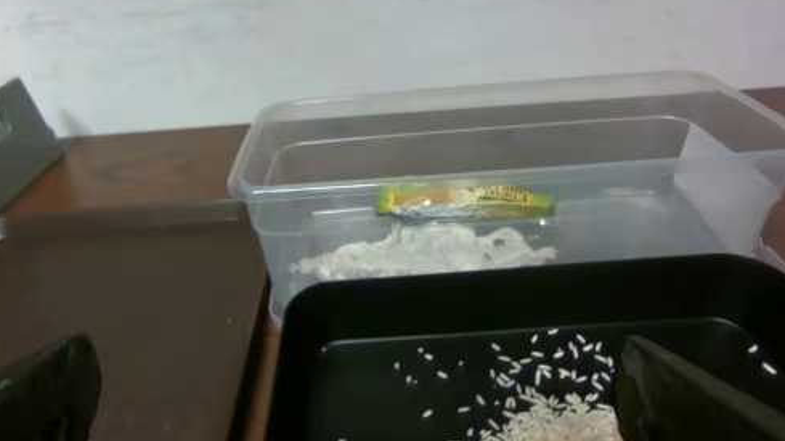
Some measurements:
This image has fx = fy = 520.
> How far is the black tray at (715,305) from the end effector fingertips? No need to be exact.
~30 cm.
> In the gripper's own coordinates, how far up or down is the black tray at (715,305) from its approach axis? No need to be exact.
Down 12 cm.
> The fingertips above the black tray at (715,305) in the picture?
No.
